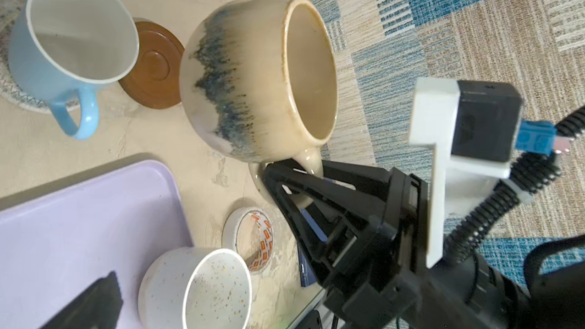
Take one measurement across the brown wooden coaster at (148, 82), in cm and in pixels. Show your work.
Actual size ~ 11.0 cm
Edge pixels: (145, 106), (166, 29)
Size in pixels = sqrt((166 - 145)**2 + (106 - 29)**2) = 80 px
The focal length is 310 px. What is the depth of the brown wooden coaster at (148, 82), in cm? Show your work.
Depth = focal length * actual size / size in pixels = 310 * 11.0 / 80 = 42.6 cm
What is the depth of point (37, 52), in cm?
21.8
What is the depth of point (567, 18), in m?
0.48
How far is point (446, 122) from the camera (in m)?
0.15
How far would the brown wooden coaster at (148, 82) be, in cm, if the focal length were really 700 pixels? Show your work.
Depth = focal length * actual size / size in pixels = 700 * 11.0 / 80 = 96.2 cm
